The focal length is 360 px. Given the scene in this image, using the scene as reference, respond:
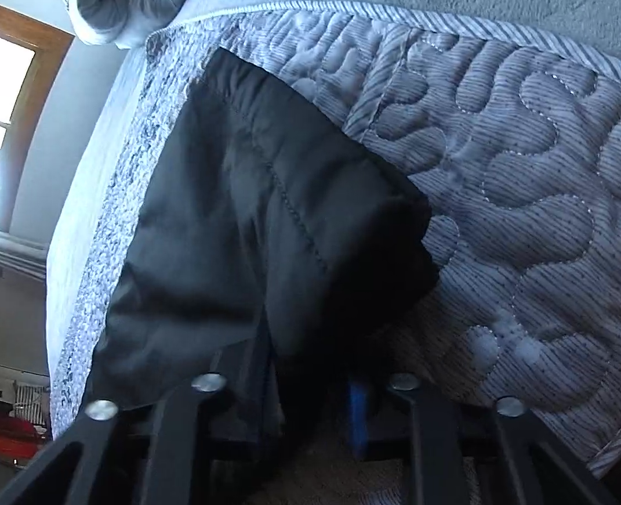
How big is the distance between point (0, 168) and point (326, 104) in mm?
2400

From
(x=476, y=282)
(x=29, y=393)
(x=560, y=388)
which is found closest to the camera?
(x=560, y=388)

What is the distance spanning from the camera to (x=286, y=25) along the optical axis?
20.7 centimetres

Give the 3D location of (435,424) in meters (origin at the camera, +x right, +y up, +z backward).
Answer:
(0.026, -0.036, -0.064)

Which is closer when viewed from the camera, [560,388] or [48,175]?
[560,388]

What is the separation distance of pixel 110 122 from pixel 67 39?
109.2 cm

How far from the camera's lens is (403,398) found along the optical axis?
0.073 metres

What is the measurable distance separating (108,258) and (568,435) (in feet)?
1.899

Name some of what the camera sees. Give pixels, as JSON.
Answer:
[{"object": "pants", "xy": [257, 223]}]

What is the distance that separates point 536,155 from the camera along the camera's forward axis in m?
0.093

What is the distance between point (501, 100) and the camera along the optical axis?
103 mm

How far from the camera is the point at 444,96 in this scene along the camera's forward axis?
122 millimetres

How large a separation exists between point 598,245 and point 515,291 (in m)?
0.029

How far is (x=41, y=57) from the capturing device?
4.459 ft

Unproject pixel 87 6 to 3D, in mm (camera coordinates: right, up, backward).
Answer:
(-571, 611, -609)

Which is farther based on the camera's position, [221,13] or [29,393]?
[29,393]

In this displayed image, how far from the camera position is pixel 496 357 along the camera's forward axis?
93 millimetres

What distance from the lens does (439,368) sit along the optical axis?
0.346 ft
